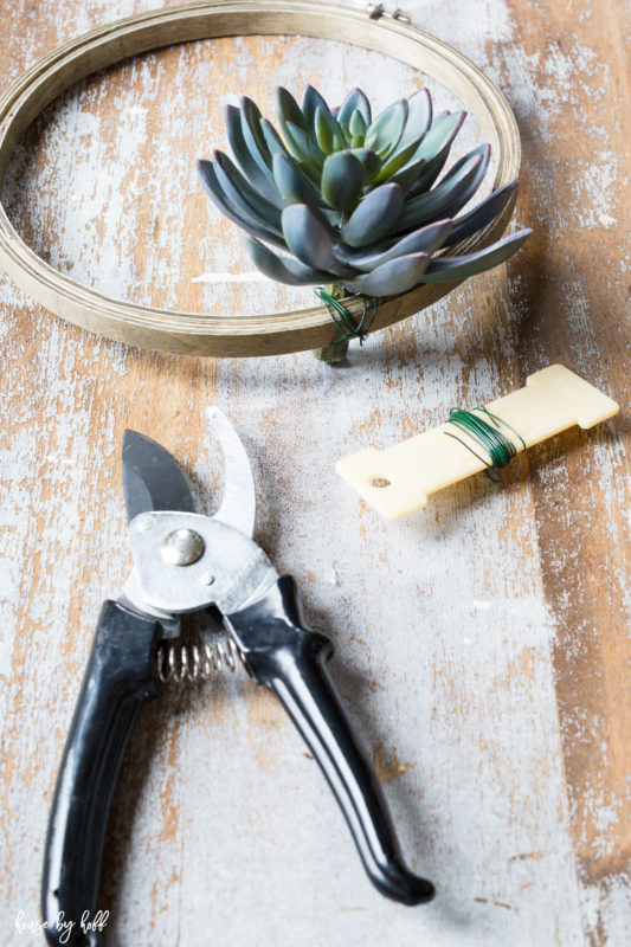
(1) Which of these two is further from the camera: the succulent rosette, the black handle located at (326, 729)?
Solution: the succulent rosette
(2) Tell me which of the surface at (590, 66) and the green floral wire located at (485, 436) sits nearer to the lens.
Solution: the green floral wire located at (485, 436)
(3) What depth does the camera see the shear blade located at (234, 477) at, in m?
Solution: approx. 0.496 m
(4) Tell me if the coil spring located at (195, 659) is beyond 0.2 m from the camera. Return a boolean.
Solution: true
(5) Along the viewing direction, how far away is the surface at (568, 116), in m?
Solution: approx. 0.650 m
